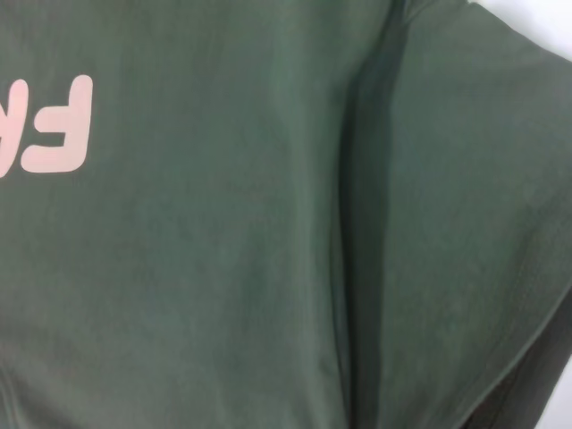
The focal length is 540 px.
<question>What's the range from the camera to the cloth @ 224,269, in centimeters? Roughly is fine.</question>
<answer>23 centimeters.</answer>
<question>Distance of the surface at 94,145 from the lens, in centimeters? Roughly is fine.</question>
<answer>25 centimeters.</answer>
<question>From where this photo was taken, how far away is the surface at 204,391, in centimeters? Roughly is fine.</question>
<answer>22 centimeters.</answer>
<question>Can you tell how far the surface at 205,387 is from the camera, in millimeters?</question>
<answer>222 millimeters.</answer>
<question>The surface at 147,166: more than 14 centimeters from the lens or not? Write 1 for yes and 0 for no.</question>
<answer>1</answer>
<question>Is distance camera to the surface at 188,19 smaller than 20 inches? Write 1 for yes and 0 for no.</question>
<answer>1</answer>
